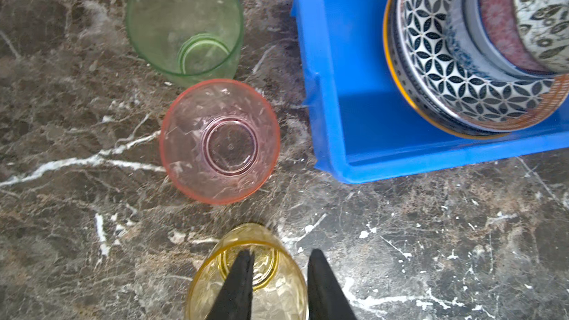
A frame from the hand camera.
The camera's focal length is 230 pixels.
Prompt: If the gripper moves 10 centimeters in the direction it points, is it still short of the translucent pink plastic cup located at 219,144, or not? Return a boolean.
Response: true

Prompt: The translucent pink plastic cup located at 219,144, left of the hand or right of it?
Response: Left, judging by the image.

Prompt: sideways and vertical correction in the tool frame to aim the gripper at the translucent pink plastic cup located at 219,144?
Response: It's 6.2 centimeters left and 3.6 centimeters down in the gripper's frame.

